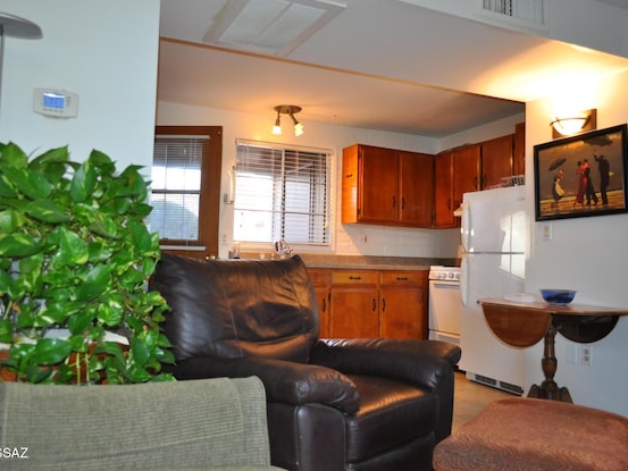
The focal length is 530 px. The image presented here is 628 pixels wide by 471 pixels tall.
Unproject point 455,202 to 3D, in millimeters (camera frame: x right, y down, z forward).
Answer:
(1451, -338, 5518)

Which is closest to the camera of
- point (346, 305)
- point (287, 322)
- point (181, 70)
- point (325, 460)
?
point (325, 460)

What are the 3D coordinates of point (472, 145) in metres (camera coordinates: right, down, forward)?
(1.56, -0.88, 5.30)

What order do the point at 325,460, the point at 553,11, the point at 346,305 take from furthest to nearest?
the point at 346,305 → the point at 553,11 → the point at 325,460

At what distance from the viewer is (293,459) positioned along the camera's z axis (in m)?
1.70

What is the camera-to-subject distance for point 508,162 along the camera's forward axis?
485 centimetres

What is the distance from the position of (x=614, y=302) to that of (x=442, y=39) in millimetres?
1892

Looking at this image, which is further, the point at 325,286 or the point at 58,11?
the point at 325,286

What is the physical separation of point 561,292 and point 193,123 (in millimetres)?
3496

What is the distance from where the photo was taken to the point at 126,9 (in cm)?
212

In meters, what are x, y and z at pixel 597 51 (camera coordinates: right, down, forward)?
(1.63, -1.06, 3.12)

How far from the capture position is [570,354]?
3553 millimetres

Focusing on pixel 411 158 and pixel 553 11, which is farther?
pixel 411 158

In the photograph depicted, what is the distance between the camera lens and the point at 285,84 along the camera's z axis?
4.45 m

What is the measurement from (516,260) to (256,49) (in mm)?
2498

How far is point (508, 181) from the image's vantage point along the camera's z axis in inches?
177

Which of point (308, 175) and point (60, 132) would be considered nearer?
point (60, 132)

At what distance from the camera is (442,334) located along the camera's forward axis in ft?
16.7

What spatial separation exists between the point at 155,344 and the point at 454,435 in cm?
94

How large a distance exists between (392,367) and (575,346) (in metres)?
1.84

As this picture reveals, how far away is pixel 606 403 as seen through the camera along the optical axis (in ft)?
10.9

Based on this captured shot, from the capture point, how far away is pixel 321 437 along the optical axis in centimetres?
173

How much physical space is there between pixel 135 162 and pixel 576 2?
2.65 meters
